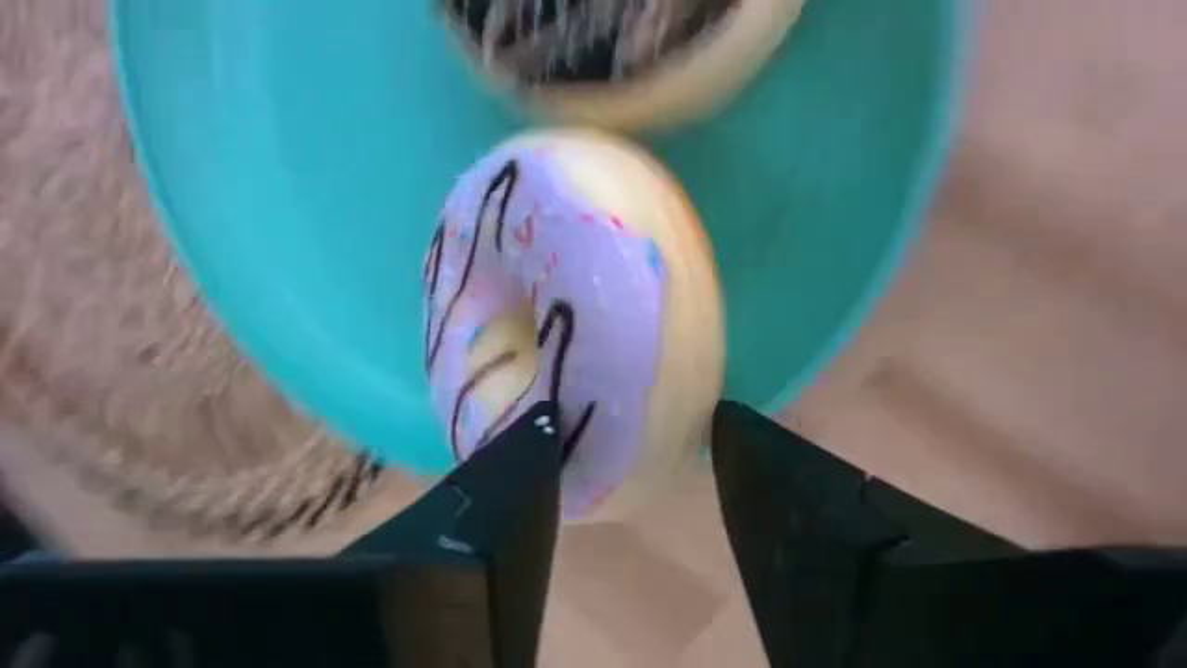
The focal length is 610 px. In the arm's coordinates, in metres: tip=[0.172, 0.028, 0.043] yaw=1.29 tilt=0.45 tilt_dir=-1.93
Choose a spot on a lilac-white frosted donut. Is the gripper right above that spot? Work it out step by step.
Lilac-white frosted donut: pixel (555, 344)
Going straight down, the gripper lands at: (646, 432)
Error right in the picture ≈ -0.012 m
Error up in the picture ≈ 0.019 m
Picture right, in the arm's axes = (cos(yaw), sin(yaw)) = (cos(1.29), sin(1.29)) = (0.277, 0.961)
Picture up, in the arm's axes = (-sin(yaw), cos(yaw)) = (-0.961, 0.277)
Move = error right · picture right + error up · picture up = -0.012 · (0.277, 0.961) + 0.019 · (-0.961, 0.277) = (-0.022, -0.006) m
New position = tip + move = (0.172, 0.028) + (-0.022, -0.006) = (0.150, 0.022) m
Length of the move = √((-0.022)² + (-0.006)²) = 0.023 m
Lined up (within 0.02 m)? 0.023 ≥ 0.02, so no
